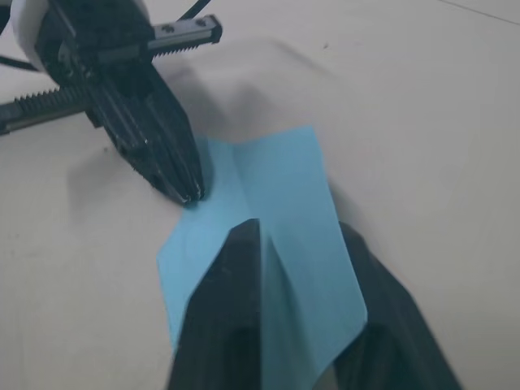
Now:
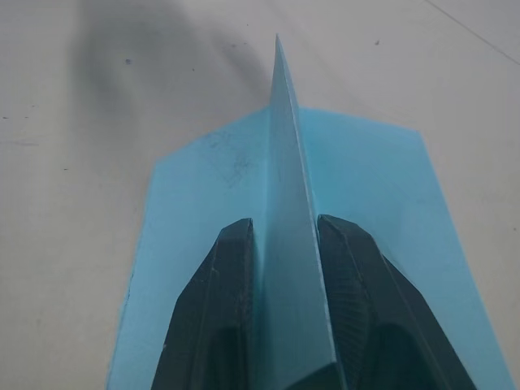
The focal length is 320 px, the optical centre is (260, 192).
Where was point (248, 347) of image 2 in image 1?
on the gripper
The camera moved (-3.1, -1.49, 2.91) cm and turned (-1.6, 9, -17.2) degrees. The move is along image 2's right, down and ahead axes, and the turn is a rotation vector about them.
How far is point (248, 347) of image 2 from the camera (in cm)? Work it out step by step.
In image 1: it moves with the camera, so can't triangulate
Depth by eye: about 6.0 cm
